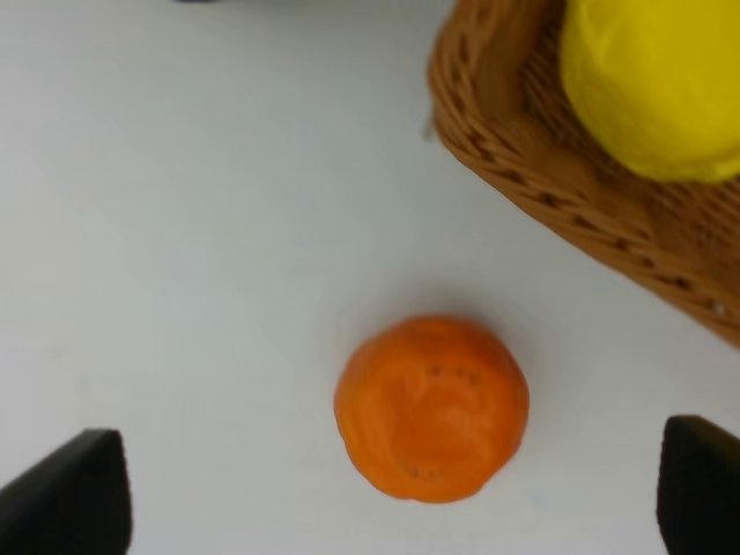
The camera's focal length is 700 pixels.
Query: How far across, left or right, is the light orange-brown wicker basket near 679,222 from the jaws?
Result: right 5.0 inches
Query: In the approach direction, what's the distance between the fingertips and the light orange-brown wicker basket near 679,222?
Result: approximately 6.7 inches
